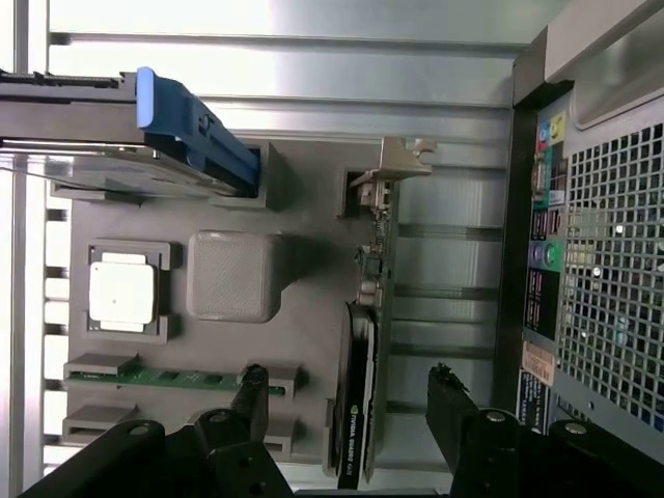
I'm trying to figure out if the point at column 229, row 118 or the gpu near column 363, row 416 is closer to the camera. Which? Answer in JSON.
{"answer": "gpu near column 363, row 416"}
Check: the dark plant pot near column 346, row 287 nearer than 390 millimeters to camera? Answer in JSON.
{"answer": null}
